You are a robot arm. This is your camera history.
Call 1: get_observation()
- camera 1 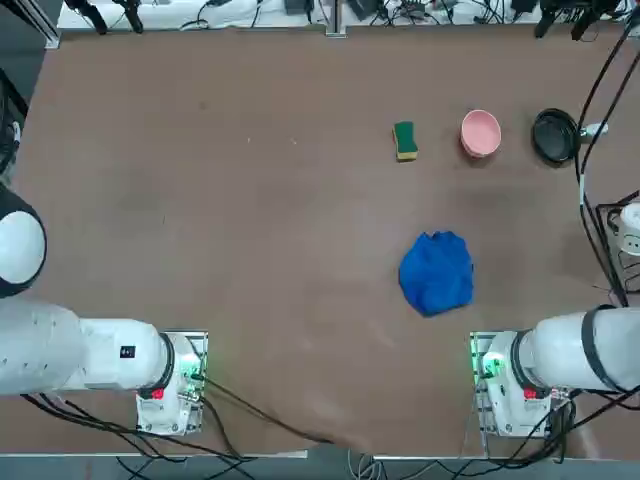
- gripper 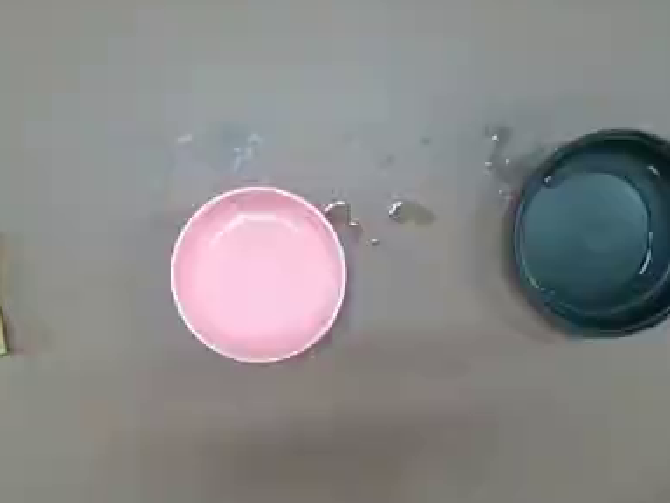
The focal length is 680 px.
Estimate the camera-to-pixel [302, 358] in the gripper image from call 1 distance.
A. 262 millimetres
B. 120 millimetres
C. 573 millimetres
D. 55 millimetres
C
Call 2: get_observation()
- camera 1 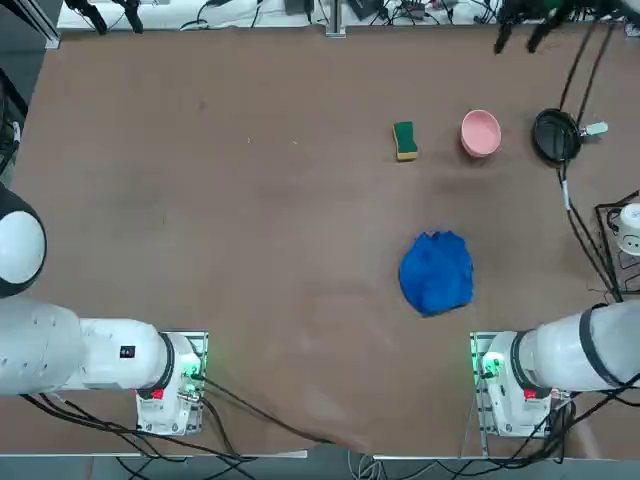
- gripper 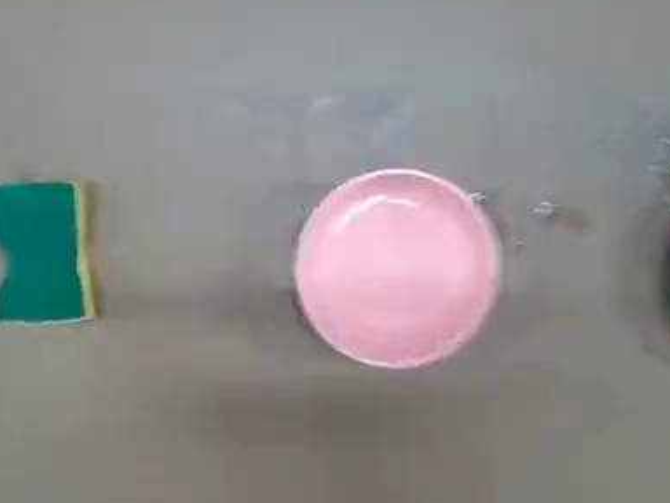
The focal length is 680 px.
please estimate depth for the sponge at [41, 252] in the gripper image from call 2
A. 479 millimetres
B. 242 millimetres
A
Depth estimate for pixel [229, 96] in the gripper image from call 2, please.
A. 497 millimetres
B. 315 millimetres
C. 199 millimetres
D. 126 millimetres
A
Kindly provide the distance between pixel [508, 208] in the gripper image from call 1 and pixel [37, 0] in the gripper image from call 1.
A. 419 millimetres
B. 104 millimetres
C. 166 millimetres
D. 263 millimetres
A
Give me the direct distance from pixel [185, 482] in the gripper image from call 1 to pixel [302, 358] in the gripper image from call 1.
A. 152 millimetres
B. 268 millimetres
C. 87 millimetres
A
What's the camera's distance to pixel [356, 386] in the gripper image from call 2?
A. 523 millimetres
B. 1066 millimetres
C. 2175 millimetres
A
